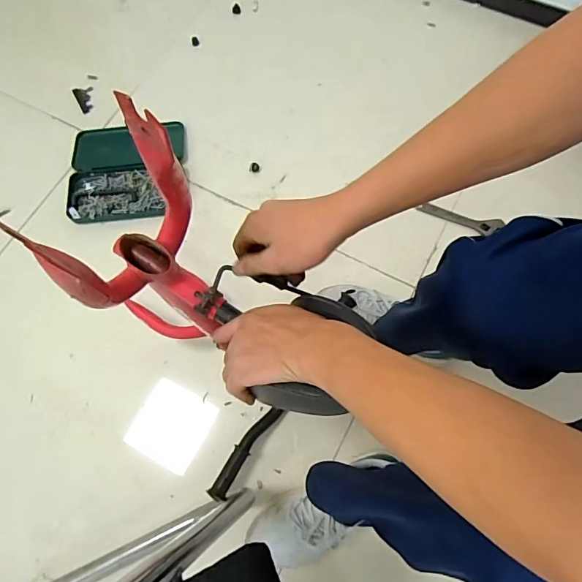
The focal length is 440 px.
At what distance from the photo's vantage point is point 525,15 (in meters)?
1.050

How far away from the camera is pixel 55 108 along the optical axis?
102.6 centimetres

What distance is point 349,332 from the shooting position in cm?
33.9

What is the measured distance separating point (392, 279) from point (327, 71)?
1.833 ft

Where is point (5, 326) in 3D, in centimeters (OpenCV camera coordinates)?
(-56.5, 7.0, 86.2)

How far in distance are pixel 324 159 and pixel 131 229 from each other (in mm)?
446

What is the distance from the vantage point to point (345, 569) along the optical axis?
70.6 cm

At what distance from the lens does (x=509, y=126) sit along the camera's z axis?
28.3cm

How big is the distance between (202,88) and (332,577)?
1052 mm

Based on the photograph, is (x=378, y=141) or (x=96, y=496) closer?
(x=96, y=496)

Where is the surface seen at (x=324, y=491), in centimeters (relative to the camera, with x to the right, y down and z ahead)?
(4.1, 24.8, 53.8)

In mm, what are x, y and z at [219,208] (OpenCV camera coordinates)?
(-152, -176, 931)

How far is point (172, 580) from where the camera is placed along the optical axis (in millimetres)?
359

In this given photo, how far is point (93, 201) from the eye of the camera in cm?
92.9

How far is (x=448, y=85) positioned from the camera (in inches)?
40.33

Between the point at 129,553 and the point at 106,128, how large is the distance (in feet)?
2.847

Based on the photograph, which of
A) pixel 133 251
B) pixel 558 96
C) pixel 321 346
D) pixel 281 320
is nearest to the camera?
pixel 558 96

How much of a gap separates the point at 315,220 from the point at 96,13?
110.4cm

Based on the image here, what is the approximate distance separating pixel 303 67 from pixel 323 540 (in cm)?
101.7

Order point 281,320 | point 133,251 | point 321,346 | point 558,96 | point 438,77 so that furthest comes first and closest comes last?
point 438,77, point 133,251, point 281,320, point 321,346, point 558,96

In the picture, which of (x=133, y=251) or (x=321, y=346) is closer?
(x=321, y=346)

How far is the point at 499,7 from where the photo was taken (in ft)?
3.492

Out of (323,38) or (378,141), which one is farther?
(323,38)
